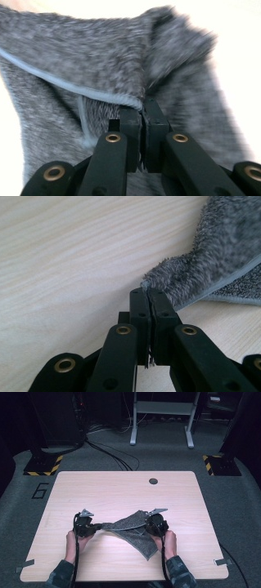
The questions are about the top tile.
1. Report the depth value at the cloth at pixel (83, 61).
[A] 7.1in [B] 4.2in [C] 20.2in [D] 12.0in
[B]
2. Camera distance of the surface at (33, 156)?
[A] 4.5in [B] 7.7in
[A]
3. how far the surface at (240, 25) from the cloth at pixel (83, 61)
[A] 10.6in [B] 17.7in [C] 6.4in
[C]
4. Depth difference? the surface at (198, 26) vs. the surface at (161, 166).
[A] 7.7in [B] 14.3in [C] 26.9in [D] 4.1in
[D]
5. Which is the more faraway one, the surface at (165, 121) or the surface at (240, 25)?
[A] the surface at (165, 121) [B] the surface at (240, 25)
[B]
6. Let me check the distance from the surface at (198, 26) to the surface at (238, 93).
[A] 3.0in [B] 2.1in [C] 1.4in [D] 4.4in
[A]
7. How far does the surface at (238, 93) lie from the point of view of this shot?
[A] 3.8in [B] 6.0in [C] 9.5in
[B]
